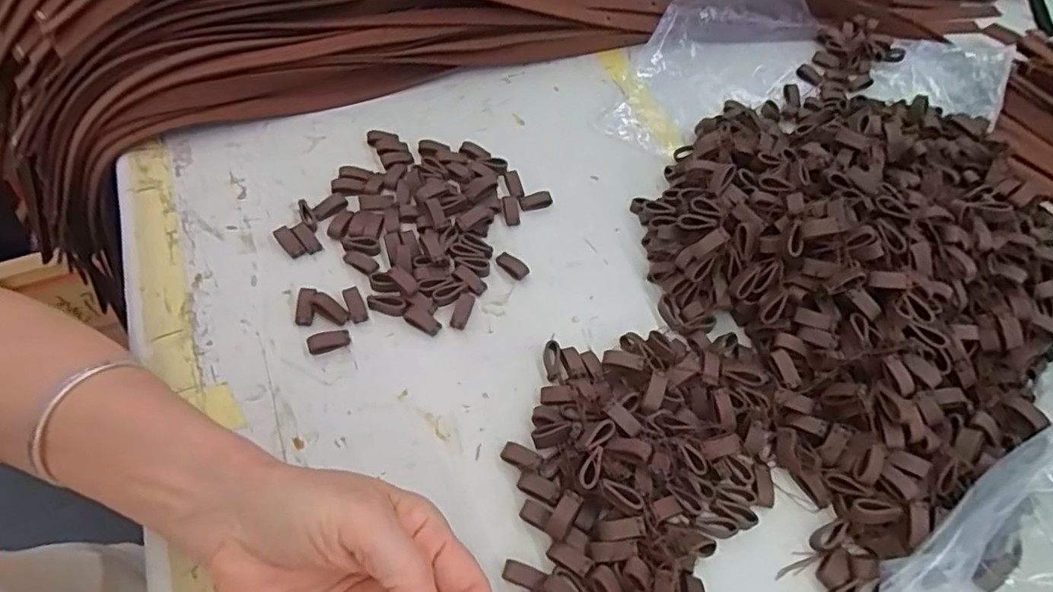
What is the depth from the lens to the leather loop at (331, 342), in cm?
33.8
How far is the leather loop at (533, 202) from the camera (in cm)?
41.2
